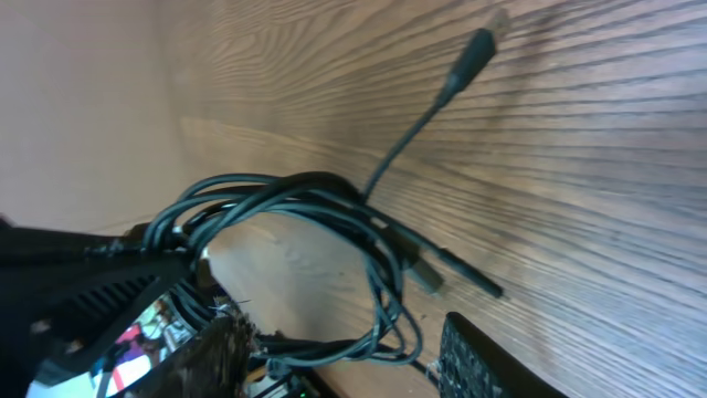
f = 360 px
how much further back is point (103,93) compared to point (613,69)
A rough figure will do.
Around 59 cm, I think.
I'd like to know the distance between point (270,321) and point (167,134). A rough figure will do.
That's roughly 51 cm.
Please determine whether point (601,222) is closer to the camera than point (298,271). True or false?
True
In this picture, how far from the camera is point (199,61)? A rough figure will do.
The depth is 64 cm.
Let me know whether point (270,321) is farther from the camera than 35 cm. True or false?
True
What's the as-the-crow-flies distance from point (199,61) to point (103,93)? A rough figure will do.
28 cm or so.
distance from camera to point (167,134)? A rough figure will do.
I'd say 85 cm.
